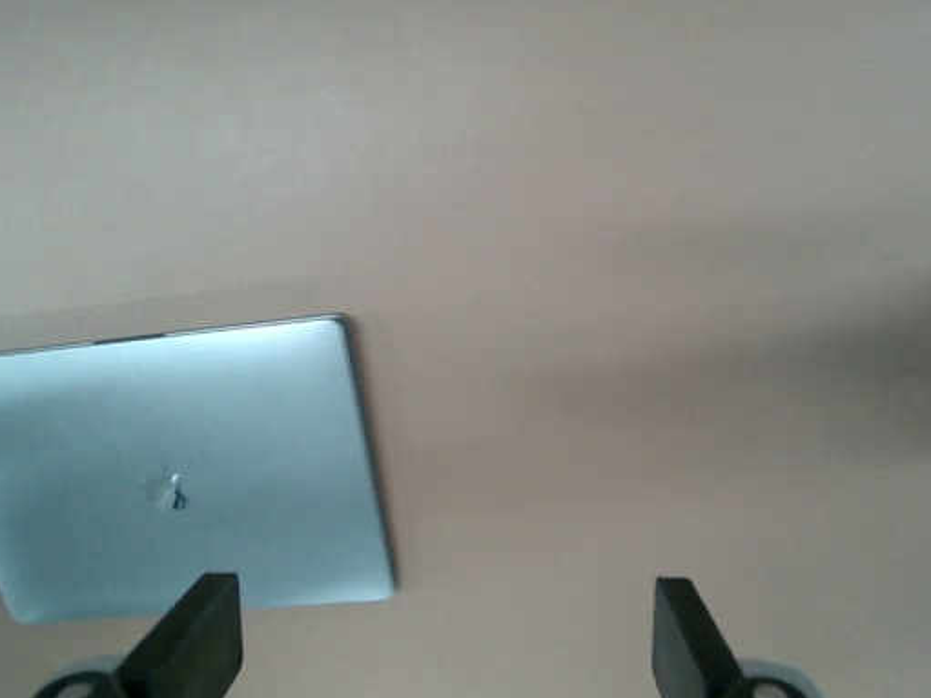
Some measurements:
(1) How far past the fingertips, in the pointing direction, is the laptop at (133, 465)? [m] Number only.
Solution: 0.33
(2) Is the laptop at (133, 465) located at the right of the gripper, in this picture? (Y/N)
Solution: N.
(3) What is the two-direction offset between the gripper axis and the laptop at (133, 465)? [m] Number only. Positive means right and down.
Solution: -0.25, 0.07
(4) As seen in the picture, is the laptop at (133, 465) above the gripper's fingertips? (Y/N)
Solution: Y.
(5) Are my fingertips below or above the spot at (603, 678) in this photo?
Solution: Above.
